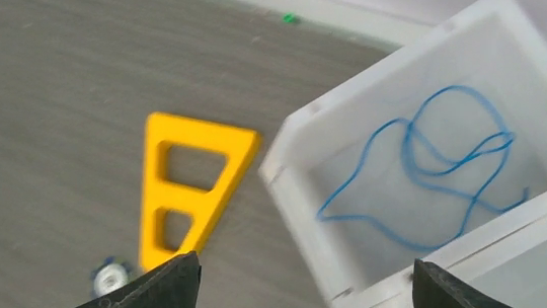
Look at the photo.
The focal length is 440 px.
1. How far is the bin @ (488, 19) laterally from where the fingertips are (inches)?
right: 3.9 in
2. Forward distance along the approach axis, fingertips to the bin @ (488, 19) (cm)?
15.7 cm
